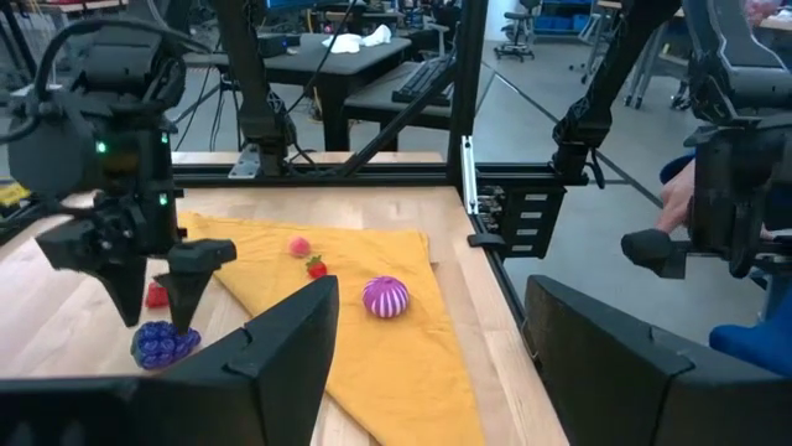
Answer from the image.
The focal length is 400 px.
If paper is unrolled rightward across the image from beyond both, which of the purple striped ball near (386, 296) or the purple blackberry near (161, 347) vanishes under it first?

the purple blackberry

If you pull the purple blackberry near (161, 347) toward the centre of the photo, on which side of it are you, left or right?

right

